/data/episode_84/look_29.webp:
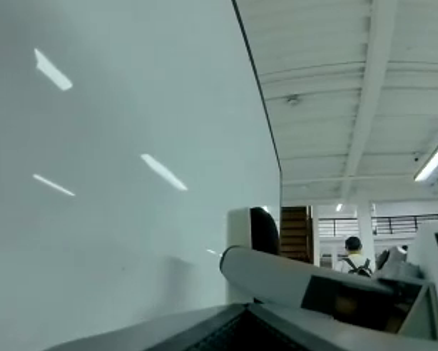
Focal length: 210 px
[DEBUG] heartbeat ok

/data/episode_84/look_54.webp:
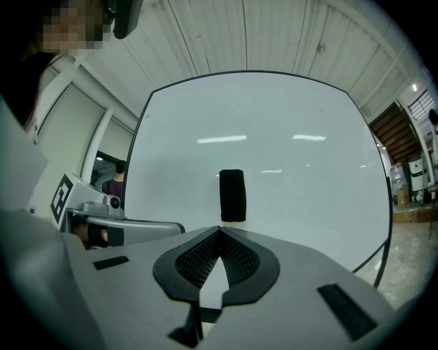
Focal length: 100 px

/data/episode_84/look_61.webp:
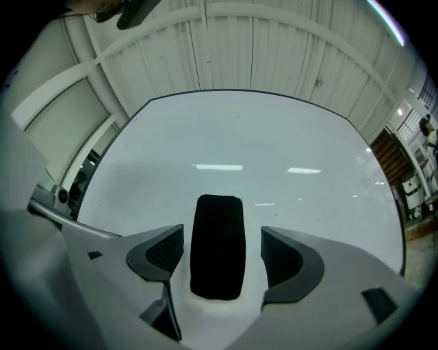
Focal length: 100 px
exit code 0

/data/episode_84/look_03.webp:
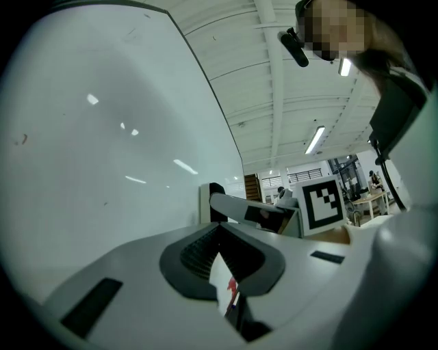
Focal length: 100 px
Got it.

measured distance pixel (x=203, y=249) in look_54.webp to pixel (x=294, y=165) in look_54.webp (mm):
280
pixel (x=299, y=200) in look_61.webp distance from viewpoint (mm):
165
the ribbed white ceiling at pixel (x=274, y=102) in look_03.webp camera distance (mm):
1285
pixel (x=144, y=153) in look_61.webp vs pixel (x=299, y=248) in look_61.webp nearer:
pixel (x=299, y=248) in look_61.webp
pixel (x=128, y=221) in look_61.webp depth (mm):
158
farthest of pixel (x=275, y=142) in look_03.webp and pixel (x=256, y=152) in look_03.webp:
pixel (x=256, y=152) in look_03.webp
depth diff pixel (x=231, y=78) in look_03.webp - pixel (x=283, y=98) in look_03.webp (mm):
-188
